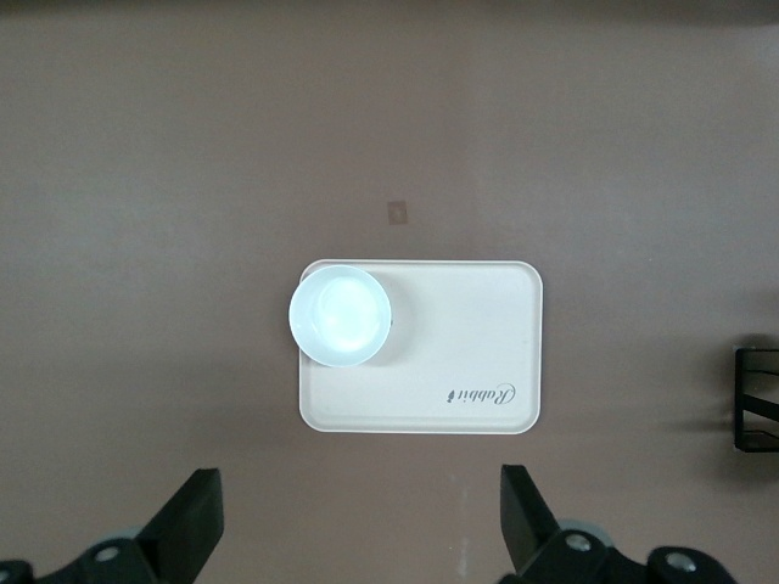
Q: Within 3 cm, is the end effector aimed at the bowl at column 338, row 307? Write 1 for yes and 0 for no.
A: 0
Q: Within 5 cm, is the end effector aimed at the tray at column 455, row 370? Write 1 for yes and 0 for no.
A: 0
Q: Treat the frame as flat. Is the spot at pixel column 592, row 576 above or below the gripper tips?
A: below
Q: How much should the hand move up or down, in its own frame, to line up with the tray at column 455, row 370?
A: down by 6.9 cm
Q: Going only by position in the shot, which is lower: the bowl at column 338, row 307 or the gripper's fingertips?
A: the gripper's fingertips
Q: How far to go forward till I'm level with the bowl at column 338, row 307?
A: 42.4 cm
